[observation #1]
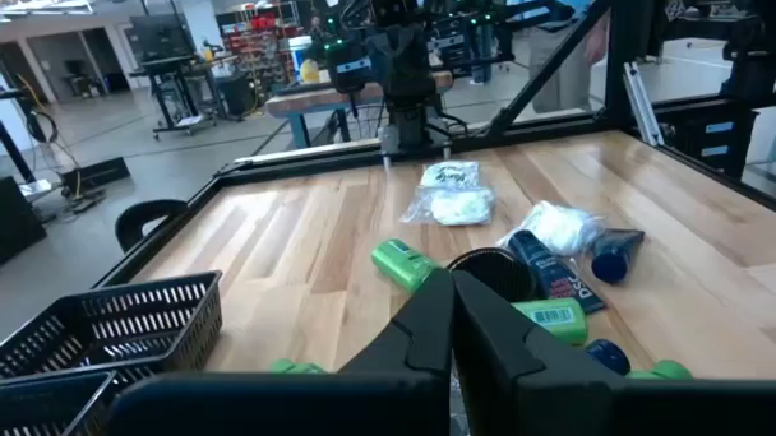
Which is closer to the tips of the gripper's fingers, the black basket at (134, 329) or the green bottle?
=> The green bottle
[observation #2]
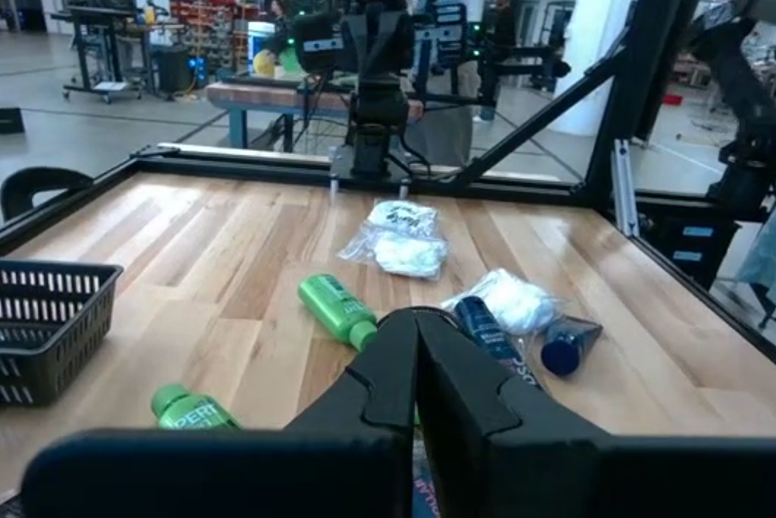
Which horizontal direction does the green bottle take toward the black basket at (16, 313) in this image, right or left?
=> Left
